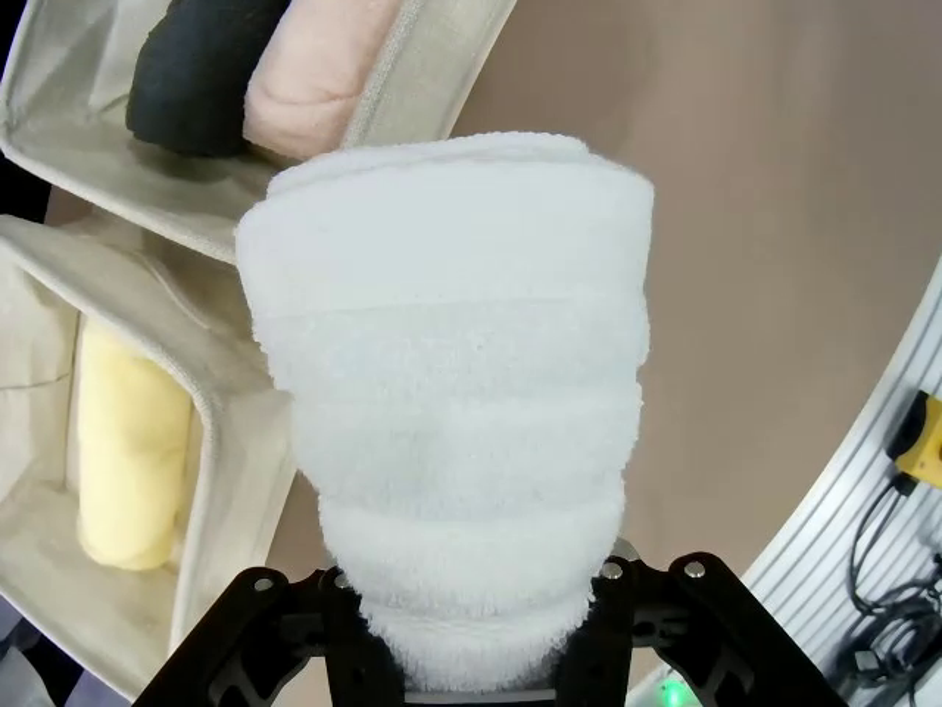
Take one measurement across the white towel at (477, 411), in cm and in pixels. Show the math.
Real span ≈ 6.1 cm
Edge pixels: (292, 411), (639, 411)
Span in pixels = 639 − 292 = 347 px
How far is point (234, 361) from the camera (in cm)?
22.2
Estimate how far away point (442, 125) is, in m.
0.249
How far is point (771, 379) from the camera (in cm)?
29.0
